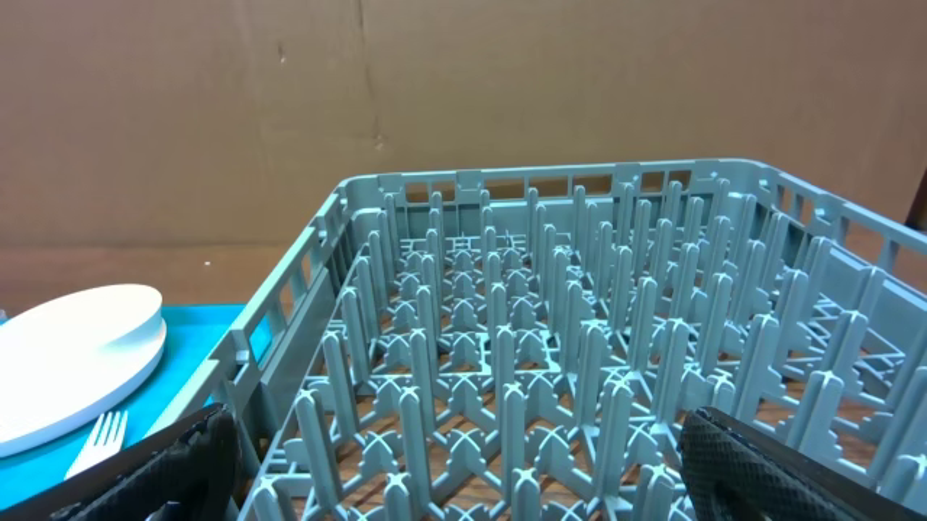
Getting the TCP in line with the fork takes 25 cm to the left and 18 cm down.
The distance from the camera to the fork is 33 cm.
